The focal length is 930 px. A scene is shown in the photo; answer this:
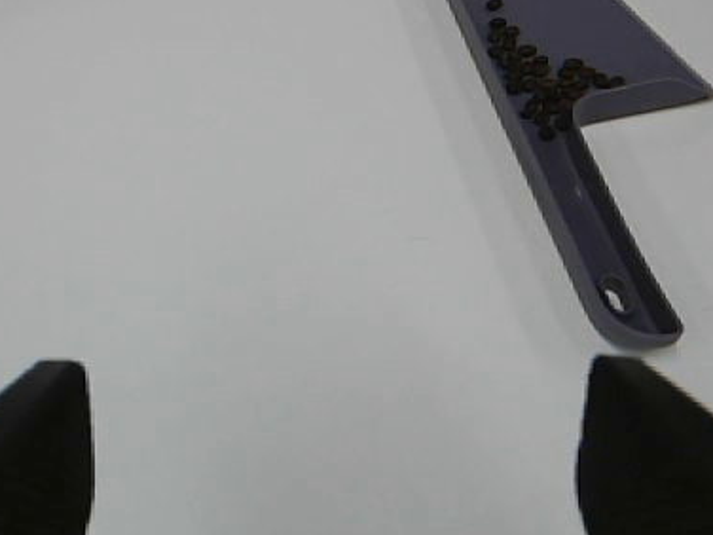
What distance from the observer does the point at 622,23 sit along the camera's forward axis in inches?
21.41

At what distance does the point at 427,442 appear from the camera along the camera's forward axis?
401mm

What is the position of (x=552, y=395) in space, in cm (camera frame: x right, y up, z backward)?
(8.4, -5.4, -41.1)

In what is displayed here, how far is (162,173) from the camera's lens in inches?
19.65

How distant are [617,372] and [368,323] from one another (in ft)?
1.065

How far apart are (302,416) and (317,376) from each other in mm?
20

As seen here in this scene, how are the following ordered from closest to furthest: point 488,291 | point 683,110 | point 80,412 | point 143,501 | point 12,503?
1. point 12,503
2. point 80,412
3. point 143,501
4. point 488,291
5. point 683,110

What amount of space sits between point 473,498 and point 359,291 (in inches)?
4.33

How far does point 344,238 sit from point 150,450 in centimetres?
13.7

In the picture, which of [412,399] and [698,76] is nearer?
[412,399]

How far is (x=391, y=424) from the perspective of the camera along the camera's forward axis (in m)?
0.407

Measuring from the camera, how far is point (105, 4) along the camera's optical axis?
0.588 metres

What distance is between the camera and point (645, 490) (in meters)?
0.104

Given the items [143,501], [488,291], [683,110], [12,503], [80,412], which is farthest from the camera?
[683,110]

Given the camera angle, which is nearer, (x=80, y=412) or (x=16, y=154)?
(x=80, y=412)

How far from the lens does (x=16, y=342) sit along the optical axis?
442 mm

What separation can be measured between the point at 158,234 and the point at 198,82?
11.2 centimetres

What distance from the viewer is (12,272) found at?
46.5 cm

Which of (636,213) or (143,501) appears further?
(636,213)

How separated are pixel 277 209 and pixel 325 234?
0.030 meters

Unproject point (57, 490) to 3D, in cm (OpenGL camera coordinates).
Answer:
(-3.4, -2.5, -10.9)

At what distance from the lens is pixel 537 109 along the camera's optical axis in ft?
1.656

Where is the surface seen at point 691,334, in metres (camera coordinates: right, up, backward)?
(0.148, -0.029, -0.424)
